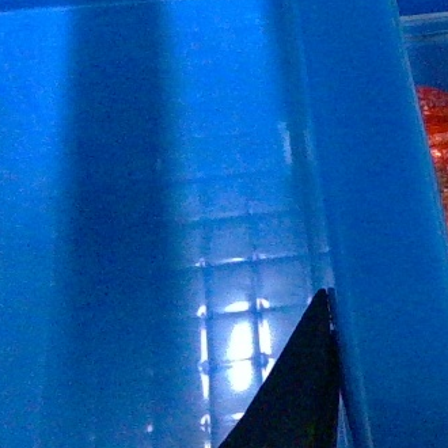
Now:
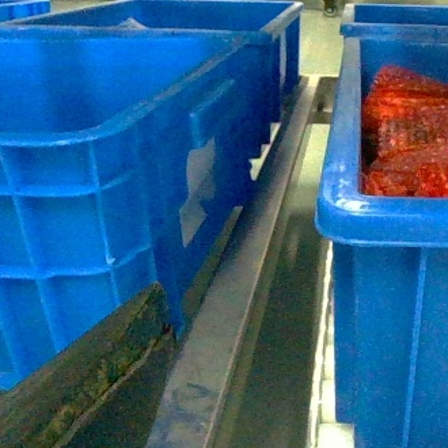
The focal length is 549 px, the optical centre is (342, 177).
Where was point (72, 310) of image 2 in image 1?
out of view
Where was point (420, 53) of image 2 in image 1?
[443, 54]
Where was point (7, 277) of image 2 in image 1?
out of view
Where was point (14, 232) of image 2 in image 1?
out of view
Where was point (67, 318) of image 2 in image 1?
out of view
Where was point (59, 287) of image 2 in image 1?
out of view
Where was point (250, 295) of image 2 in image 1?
out of view
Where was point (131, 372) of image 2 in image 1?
on the gripper
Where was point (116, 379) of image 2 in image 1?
on the gripper
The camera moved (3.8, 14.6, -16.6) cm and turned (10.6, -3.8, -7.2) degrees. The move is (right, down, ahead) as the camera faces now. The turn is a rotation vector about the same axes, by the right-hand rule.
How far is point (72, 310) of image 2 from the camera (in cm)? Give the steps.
Same point in image 1: out of view, so can't triangulate
Depth ≈ 30.3 cm
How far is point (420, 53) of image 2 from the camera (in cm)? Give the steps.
Same point in image 1: (443, 54)
Lens distortion: small
With the camera's turn undone = (443, 54) rotated by (-10.6, 3.8, 7.2) degrees = (487, 172)
Shift in y = 172 - 53 = 119 px
Pixels from centre = 172 - 177 = -5 px
Depth = (focal length * move down - pixels from centre * move ahead) / shift = (549 * 14.6 - (-5) * (-16.6)) / 119 = (8015.4 - 83) / 119 = 7932.4 / 119 = 66.7 cm
